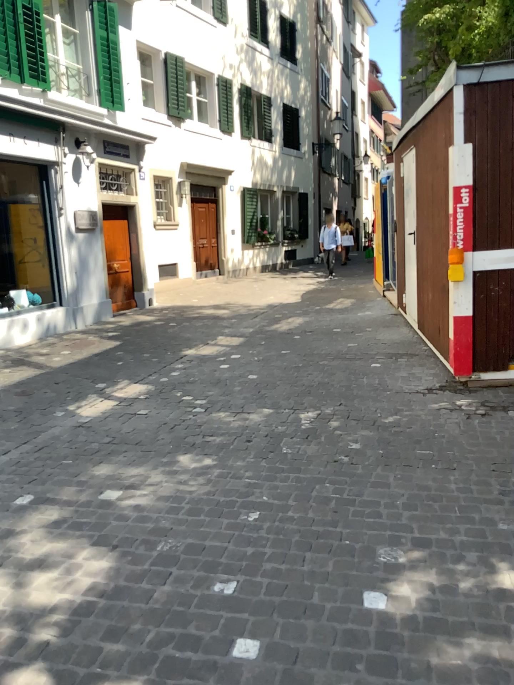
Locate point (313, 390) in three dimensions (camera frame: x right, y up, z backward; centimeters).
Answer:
(47, -43, -484)

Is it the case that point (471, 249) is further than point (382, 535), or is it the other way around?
point (471, 249)

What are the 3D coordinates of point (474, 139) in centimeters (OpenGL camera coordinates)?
(162, 152, -429)

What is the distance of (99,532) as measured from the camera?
108 inches

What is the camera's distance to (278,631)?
6.51 ft

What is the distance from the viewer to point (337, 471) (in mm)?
3242

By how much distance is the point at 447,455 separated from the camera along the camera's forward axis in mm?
3332

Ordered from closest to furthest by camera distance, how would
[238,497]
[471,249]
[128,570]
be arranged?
1. [128,570]
2. [238,497]
3. [471,249]

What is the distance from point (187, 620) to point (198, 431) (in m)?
2.03

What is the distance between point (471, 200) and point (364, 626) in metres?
3.39

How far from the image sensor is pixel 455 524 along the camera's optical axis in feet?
8.46

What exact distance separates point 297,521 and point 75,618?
1.06 meters

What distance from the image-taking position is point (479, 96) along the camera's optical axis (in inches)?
167

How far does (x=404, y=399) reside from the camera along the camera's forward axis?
4.45m

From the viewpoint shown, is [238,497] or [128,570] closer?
[128,570]

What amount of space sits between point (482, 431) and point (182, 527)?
2.04 m

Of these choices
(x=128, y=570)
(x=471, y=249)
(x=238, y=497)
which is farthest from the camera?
(x=471, y=249)

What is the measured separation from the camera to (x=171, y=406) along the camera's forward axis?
4.64 metres

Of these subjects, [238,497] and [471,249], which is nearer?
[238,497]

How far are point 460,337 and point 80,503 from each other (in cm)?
316

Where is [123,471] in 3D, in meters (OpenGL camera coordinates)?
(-0.81, -0.79, -3.44)

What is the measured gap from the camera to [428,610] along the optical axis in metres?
2.04

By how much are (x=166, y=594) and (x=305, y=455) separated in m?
1.46
